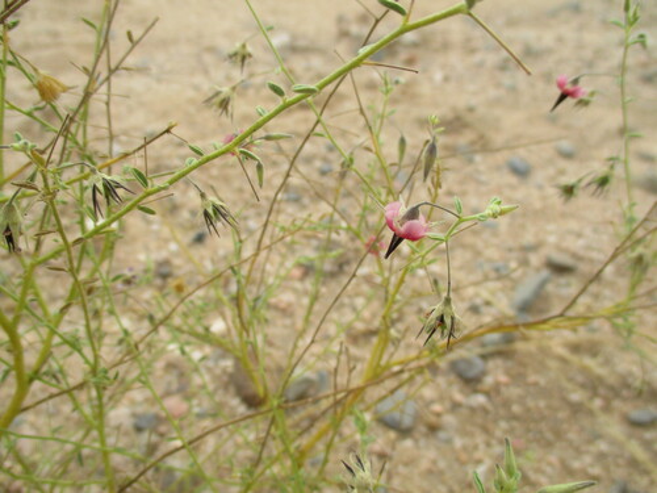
lens-to-green stem at column 626, row 122 distance (cm): 30.4
lens-to-pink flower at column 404, row 224 distance (cm): 22.1
width across the pink flower at column 404, row 224 (cm): 1.0
Euclidean the green stem at column 626, row 122–the pink flower at column 404, row 224 (cm): 12.2
